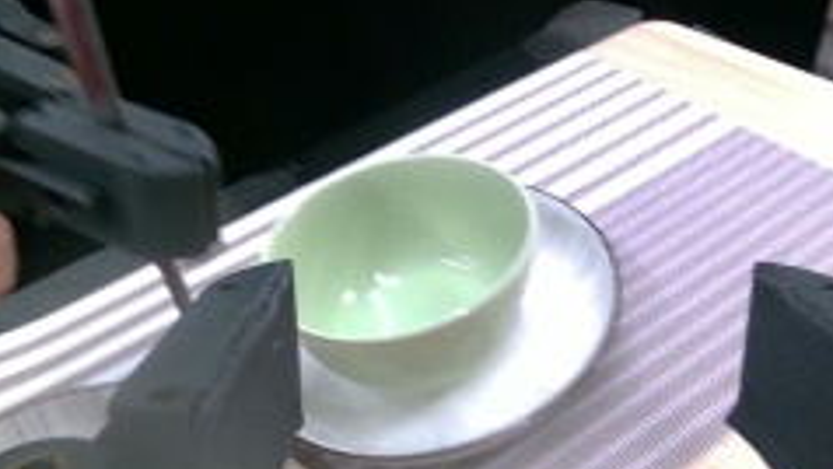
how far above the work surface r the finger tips I'd estimate 0.196 m.
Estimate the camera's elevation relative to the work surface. It's 0.276 m up.
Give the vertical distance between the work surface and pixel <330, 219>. It's 0.060 m up.
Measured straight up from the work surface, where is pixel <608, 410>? It's 0.000 m up.
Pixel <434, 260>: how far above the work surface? It's 0.024 m up.
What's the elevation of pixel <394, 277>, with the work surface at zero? It's 0.021 m up.
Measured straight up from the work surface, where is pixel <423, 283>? Its height is 0.018 m.
